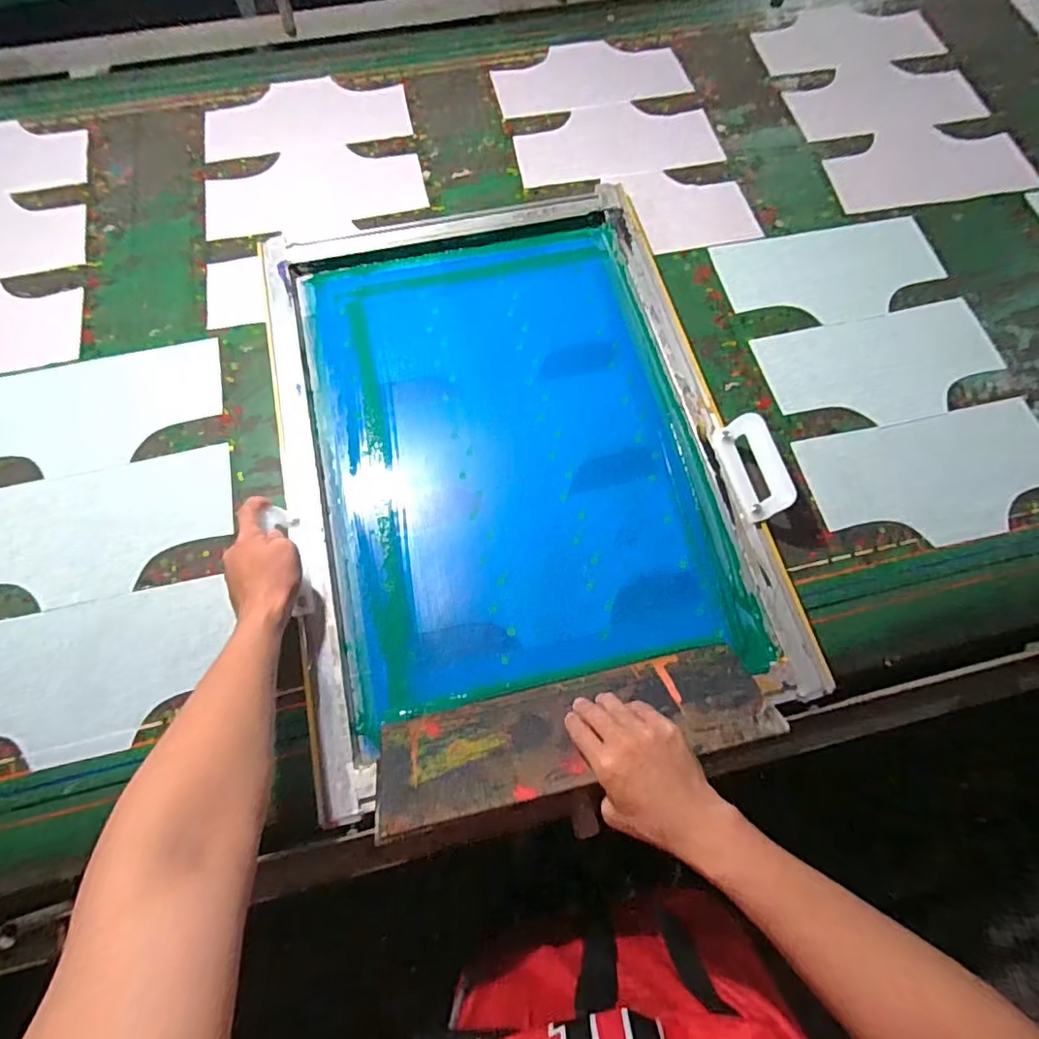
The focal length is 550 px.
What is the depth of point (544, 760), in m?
0.529
